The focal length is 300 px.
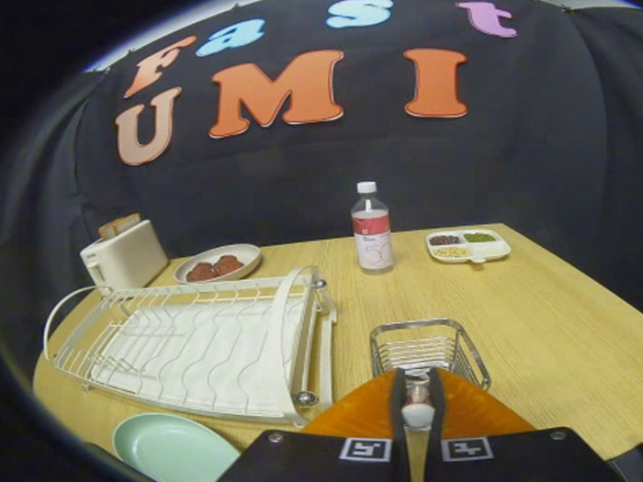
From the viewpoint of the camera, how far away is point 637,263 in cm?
45.8

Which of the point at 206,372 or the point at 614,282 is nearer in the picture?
the point at 206,372

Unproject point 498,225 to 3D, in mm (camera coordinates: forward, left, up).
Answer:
(643, -425, 53)

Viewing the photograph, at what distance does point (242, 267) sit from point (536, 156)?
74.8 cm

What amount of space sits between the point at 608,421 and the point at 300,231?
29.03 inches

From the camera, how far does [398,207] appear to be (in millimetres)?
706

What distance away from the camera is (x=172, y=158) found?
738 mm

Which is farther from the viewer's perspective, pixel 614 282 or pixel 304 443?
pixel 614 282

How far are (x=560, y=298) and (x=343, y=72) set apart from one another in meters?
0.687

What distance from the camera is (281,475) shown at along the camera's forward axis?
0.054 metres

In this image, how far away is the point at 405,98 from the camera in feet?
1.986

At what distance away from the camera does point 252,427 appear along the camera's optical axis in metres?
0.252

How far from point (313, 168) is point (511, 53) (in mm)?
605

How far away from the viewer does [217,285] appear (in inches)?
16.66

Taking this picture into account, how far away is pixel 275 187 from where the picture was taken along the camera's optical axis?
0.731 m

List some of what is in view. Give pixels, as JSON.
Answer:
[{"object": "spoon", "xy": [416, 411]}, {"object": "basket", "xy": [427, 352]}]

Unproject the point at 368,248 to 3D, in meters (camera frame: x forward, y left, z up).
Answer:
(0.482, -0.076, -0.013)
